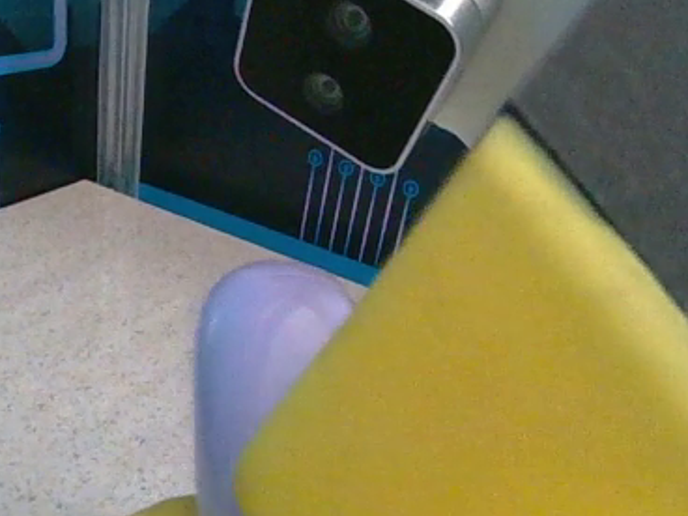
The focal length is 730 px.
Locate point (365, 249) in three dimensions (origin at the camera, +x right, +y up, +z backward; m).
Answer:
(0.022, 0.009, -0.789)

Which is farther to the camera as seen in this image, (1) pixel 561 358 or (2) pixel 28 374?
(2) pixel 28 374

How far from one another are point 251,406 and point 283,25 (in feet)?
0.32

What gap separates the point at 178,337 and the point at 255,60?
0.47m

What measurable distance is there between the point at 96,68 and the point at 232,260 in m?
0.29

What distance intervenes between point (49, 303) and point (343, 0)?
537 mm

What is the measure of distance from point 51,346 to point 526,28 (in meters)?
0.50

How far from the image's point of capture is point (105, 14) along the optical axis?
0.80m

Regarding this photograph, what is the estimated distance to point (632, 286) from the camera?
50 millimetres

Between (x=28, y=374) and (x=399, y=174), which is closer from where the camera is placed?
(x=28, y=374)

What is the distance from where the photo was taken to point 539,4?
0.443 feet

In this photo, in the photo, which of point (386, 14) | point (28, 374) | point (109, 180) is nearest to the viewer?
point (386, 14)

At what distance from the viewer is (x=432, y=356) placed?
0.06m

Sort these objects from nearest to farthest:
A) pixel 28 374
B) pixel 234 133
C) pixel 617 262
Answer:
pixel 617 262 → pixel 28 374 → pixel 234 133

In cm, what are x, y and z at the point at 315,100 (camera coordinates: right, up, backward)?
(-0.6, 3.3, -15.2)

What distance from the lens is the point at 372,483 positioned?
5.6 centimetres

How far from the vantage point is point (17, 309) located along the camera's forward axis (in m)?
0.59

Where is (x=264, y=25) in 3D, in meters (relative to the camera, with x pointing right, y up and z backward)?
(-0.016, 0.047, -0.146)

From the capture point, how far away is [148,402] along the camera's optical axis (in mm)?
513

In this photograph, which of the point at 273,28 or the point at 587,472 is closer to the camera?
the point at 587,472

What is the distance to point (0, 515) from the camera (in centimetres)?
40.0

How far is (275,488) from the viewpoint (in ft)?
0.20

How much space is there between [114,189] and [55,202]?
4.25 inches
